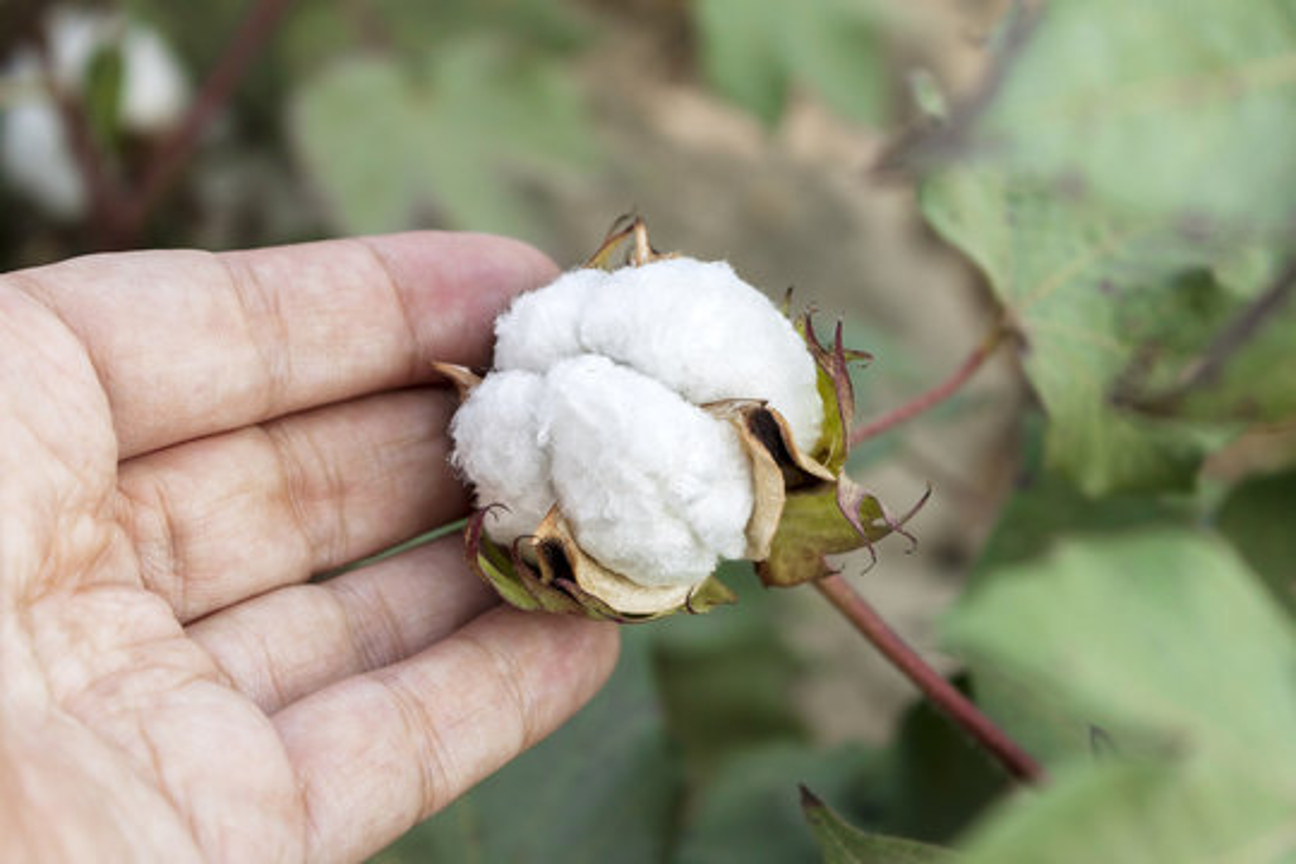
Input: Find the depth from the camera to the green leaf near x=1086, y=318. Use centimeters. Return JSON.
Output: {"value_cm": 27.1}
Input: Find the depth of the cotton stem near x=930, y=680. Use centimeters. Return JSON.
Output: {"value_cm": 26.1}
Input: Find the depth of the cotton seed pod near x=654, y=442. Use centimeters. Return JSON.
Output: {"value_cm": 24.8}
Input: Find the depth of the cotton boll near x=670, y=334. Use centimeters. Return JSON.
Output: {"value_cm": 25.5}
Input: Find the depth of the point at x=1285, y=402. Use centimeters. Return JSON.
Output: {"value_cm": 22.9}
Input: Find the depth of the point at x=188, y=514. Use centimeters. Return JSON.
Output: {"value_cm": 27.8}
